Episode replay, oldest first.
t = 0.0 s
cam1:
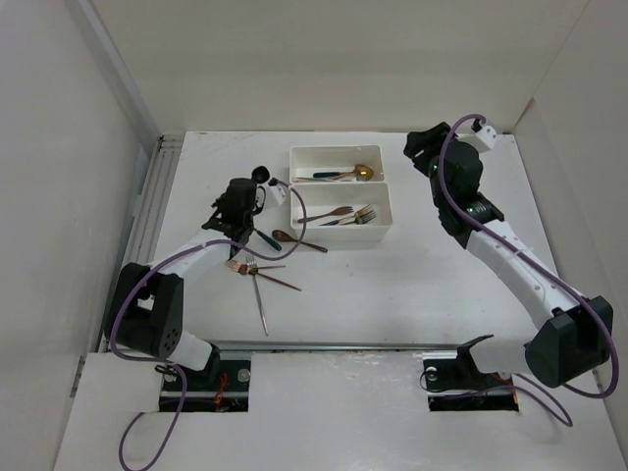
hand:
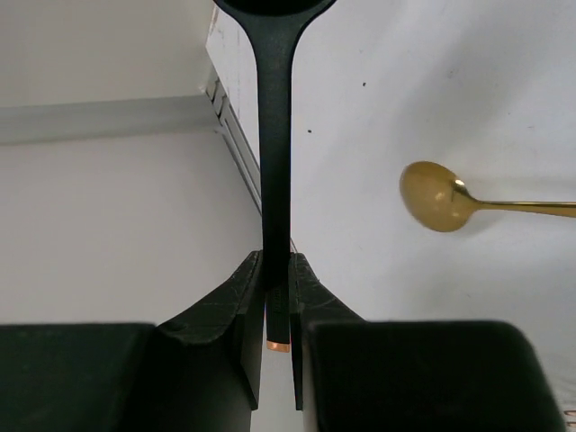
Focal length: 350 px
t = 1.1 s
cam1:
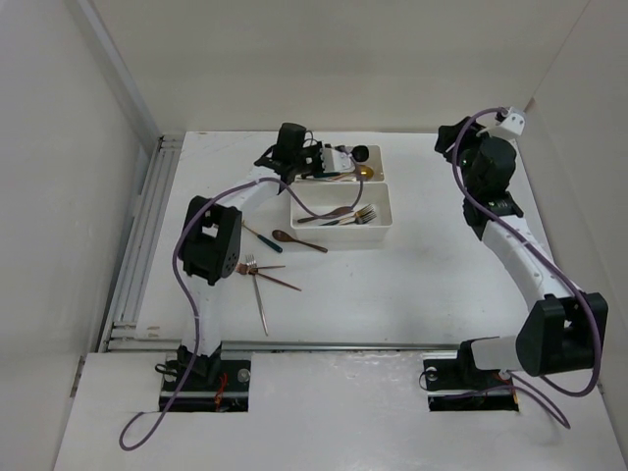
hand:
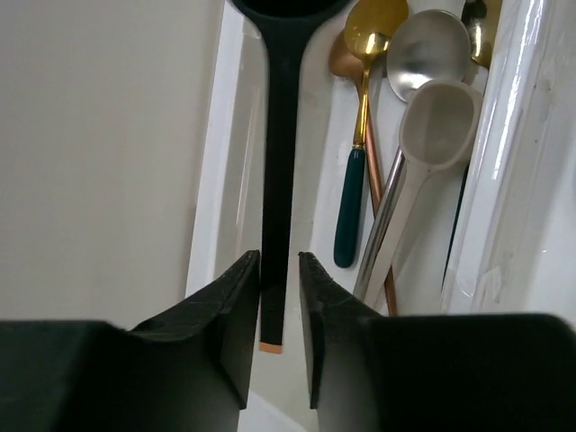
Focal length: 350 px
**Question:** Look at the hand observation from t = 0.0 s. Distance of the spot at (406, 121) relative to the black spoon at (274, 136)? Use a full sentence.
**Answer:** A string stretched from the black spoon at (274, 136) to the spot at (406, 121) would measure 15.6 cm.

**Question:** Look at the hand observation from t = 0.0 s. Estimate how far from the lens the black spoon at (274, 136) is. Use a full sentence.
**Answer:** Looking through the camera, the black spoon at (274, 136) is about 11.0 cm away.

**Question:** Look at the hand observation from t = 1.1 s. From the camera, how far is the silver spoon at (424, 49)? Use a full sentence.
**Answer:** The silver spoon at (424, 49) is at a depth of 19.5 cm.

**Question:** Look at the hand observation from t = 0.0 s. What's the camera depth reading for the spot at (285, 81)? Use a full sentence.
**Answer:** The z-distance from the camera to the spot at (285, 81) is 10.4 cm.

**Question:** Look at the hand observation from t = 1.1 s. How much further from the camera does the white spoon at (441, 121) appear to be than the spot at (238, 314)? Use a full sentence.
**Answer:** From the camera, the white spoon at (441, 121) is more distant than the spot at (238, 314) by 9.4 cm.

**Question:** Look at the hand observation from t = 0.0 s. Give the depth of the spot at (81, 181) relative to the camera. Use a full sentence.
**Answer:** The spot at (81, 181) has a depth from the camera of 48.5 cm.

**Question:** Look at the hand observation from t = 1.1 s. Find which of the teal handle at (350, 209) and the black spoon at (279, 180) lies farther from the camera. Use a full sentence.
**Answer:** Between the teal handle at (350, 209) and the black spoon at (279, 180), the greater distance from the camera belongs to the teal handle.

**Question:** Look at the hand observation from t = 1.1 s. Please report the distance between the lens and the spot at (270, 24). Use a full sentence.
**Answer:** The depth of the spot at (270, 24) is 9.7 cm.

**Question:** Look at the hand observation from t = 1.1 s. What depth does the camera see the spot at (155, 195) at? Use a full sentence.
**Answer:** The spot at (155, 195) appears at a camera distance of 34.3 cm.

